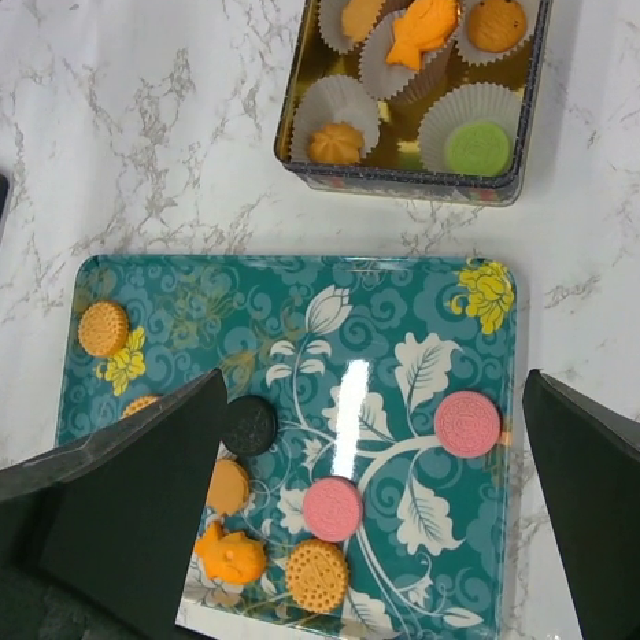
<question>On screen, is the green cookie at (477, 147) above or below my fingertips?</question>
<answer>Above</answer>
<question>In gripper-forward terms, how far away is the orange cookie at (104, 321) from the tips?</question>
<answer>Approximately 0.209 m</answer>
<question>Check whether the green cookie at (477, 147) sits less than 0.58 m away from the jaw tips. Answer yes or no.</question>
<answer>Yes</answer>
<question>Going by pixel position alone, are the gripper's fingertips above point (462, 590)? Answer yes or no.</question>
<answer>Yes</answer>
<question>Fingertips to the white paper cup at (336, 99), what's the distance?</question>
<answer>Approximately 0.322 m</answer>
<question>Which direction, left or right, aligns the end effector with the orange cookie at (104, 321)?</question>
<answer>Left</answer>
